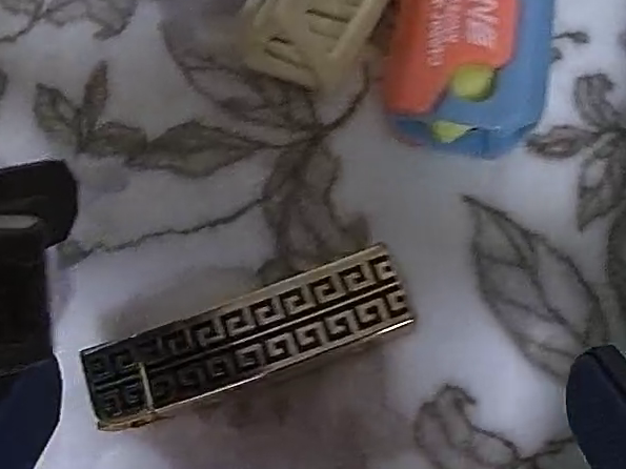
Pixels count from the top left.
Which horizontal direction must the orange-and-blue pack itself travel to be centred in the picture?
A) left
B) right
A) left

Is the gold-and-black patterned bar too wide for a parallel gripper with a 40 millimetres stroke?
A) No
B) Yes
A) No

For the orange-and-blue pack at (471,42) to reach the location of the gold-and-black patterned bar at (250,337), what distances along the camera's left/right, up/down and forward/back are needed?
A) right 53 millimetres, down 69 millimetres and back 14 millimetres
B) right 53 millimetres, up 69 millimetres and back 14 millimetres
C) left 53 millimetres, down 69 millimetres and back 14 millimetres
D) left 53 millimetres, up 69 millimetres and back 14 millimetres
C) left 53 millimetres, down 69 millimetres and back 14 millimetres

